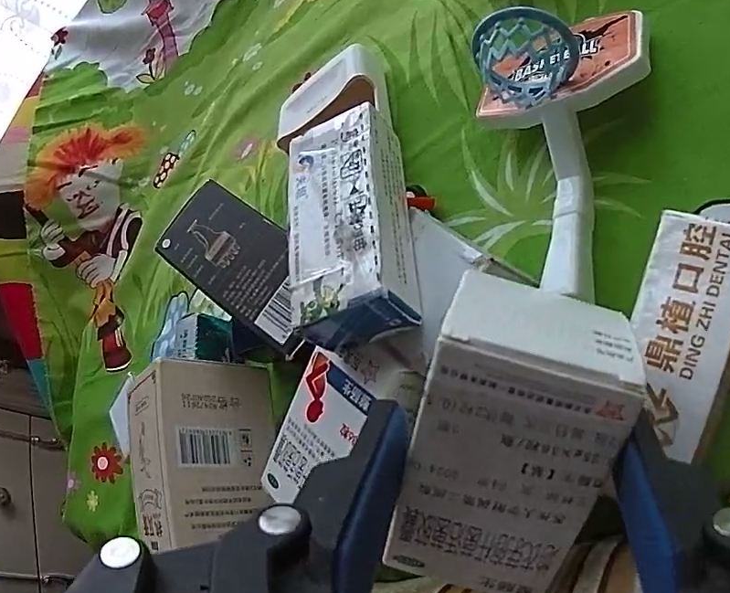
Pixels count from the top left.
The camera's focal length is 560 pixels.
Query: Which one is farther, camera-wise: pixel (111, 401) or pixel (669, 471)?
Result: pixel (111, 401)
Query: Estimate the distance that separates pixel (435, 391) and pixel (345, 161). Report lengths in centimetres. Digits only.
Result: 9.3
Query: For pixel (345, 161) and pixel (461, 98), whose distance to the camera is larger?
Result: pixel (461, 98)
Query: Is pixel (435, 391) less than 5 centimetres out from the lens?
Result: No.
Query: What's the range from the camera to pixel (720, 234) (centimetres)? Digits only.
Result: 12.3
